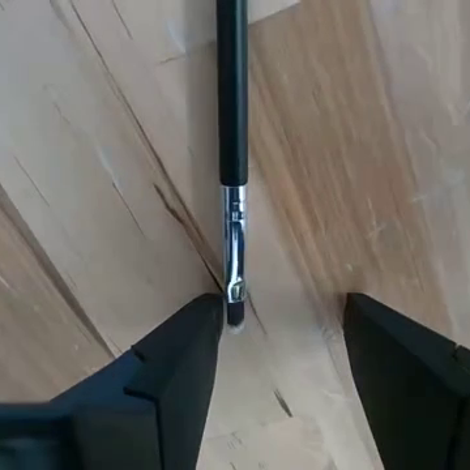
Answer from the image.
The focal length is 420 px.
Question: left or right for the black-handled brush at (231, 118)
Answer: left

